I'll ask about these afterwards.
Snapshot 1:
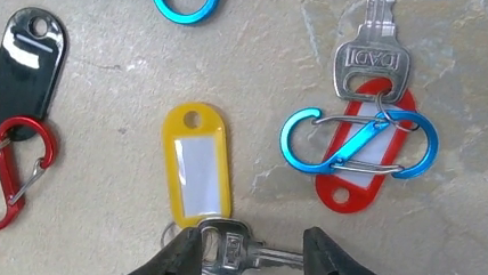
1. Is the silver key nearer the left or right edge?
right
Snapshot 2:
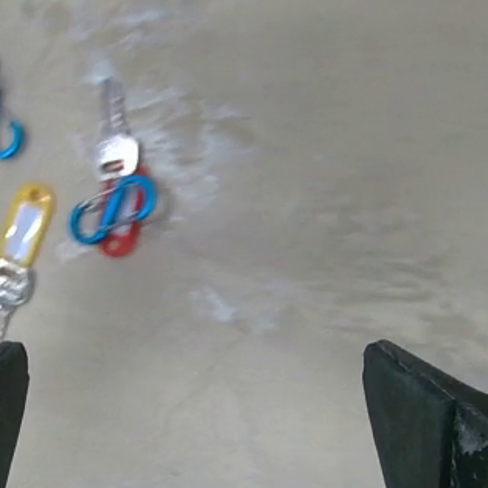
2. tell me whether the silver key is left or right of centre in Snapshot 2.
left
